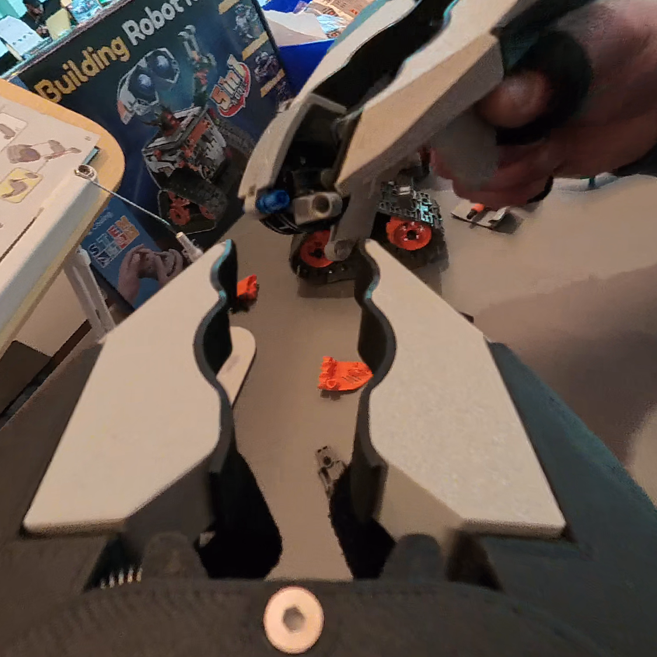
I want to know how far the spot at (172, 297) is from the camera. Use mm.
104 millimeters
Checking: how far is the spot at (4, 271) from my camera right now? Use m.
0.227 meters
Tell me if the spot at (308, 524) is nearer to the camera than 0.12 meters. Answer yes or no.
no
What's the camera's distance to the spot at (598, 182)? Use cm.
37.8 centimeters
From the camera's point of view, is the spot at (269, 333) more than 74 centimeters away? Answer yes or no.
no
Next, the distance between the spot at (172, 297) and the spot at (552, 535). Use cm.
8.2 centimeters
